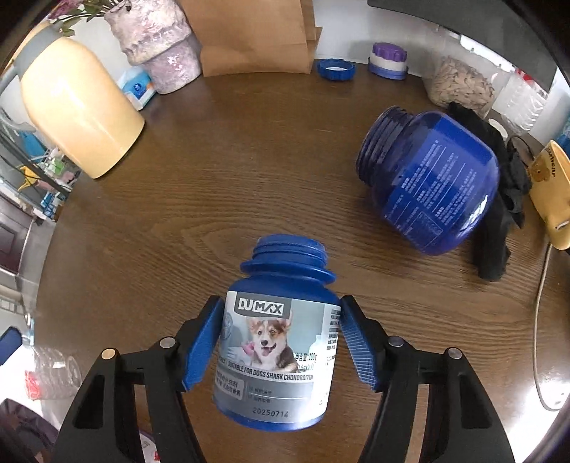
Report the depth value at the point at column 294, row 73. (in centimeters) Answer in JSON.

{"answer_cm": 25.5}

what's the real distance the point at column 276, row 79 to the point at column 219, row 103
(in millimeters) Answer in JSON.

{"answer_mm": 91}

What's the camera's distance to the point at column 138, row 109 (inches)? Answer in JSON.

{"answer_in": 11.9}

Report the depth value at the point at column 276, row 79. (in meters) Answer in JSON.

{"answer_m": 0.254}

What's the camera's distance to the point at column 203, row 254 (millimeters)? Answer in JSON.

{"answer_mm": 175}

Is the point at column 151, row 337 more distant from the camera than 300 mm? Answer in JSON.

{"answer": false}

